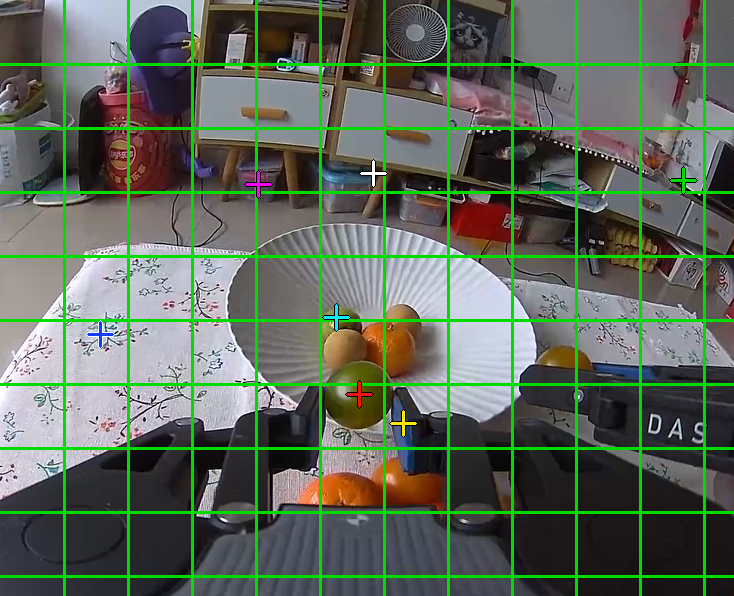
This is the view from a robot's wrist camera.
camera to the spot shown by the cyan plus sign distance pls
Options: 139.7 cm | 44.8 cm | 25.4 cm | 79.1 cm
25.4 cm

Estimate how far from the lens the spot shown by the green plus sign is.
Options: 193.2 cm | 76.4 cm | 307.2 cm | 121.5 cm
121.5 cm

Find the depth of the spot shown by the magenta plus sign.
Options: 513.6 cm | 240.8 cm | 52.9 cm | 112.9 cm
112.9 cm

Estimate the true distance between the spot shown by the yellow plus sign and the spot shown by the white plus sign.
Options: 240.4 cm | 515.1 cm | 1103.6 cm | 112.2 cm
112.2 cm

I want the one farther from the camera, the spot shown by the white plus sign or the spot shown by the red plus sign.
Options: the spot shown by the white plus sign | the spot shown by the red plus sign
the spot shown by the white plus sign

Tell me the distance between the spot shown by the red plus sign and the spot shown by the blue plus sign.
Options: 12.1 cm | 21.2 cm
21.2 cm

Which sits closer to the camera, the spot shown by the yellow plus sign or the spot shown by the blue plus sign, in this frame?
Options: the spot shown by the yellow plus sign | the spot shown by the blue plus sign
the spot shown by the yellow plus sign

